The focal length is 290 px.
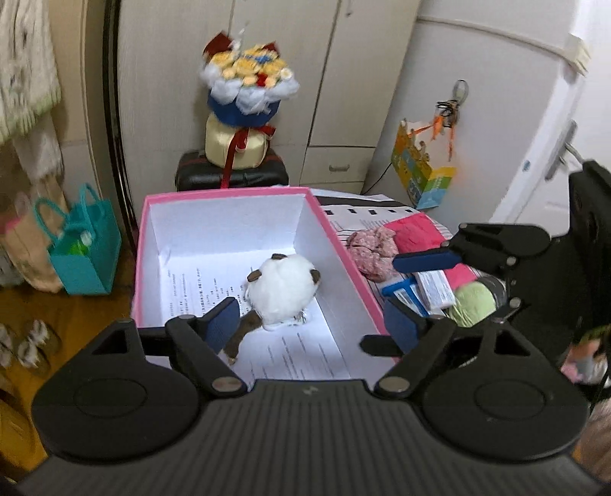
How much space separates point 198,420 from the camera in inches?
1.77

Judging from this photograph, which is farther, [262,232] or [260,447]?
[262,232]

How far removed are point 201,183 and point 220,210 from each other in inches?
20.63

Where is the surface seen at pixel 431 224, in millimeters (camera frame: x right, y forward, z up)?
(231, 501, 22)

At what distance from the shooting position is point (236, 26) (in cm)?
69.3

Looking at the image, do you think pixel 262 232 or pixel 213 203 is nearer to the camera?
pixel 213 203

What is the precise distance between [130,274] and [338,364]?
107.5cm

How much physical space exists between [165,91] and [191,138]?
201 mm

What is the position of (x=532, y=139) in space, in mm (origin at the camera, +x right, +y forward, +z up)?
(608, 561, 260)

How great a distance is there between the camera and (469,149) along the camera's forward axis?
78.5cm

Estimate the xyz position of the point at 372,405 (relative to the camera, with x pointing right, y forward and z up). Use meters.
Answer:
(0.014, 0.051, -0.036)

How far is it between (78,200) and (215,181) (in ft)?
2.364

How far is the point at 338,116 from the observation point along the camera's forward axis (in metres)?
1.071

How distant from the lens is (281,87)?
2.163ft

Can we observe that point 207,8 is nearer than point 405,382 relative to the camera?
No

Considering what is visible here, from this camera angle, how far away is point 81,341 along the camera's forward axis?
782 millimetres

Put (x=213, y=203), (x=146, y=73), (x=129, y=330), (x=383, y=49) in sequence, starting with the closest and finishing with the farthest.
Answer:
(x=129, y=330), (x=213, y=203), (x=146, y=73), (x=383, y=49)

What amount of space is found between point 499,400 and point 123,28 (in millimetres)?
1010

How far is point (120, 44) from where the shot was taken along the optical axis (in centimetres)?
56.7

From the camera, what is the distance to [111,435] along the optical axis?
0.035m

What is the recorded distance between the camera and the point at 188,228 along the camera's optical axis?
34.3 cm

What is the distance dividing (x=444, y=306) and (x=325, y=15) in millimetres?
945

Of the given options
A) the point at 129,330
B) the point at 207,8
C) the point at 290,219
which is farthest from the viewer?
the point at 207,8
